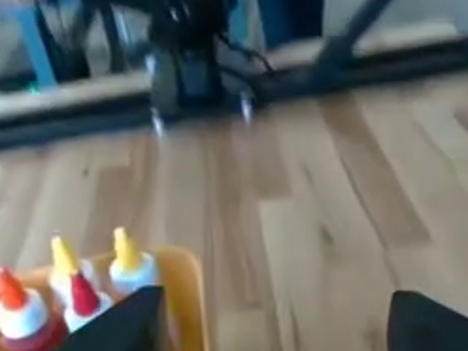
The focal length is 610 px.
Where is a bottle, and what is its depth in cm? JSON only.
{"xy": [33, 331], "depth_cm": 34.9}
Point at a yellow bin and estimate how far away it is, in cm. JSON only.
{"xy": [180, 267], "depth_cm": 39.7}
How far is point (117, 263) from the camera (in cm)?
36.6
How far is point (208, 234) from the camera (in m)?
0.548
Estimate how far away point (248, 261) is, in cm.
50.9
